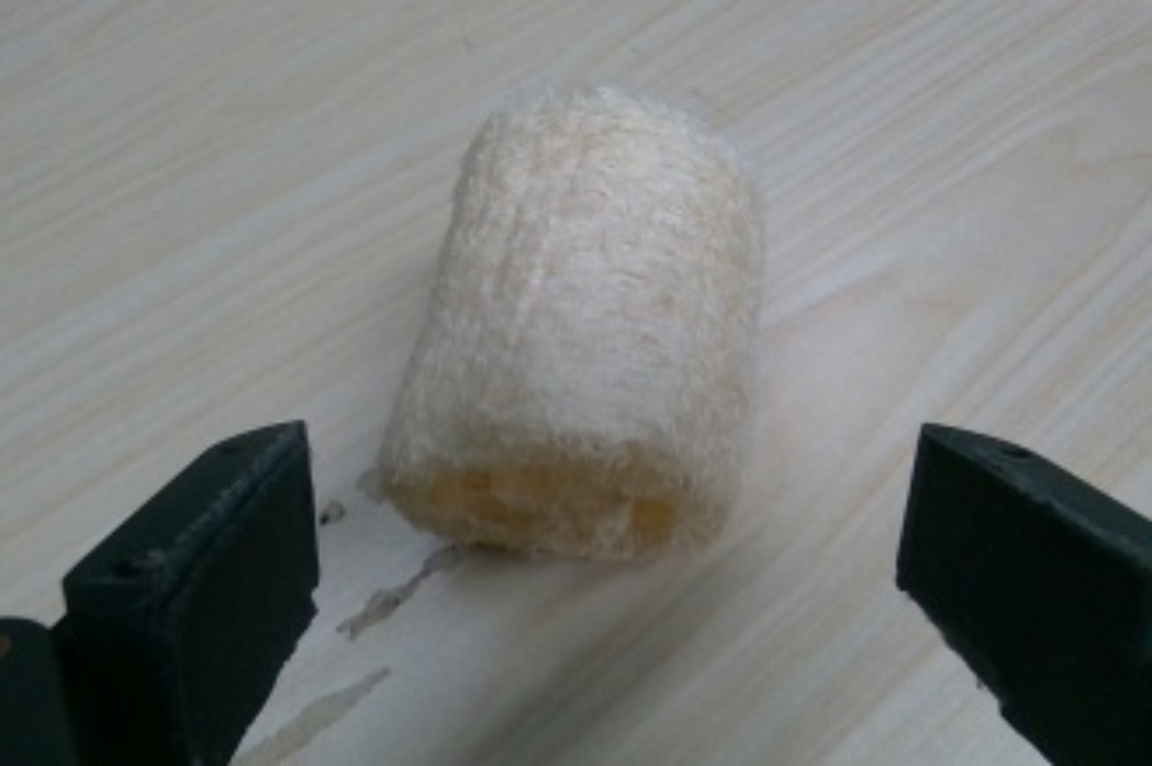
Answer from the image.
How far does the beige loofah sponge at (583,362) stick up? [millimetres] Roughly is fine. 63mm
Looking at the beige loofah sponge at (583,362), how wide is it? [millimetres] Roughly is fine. 55mm
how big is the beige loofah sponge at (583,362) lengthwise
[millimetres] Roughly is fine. 85mm
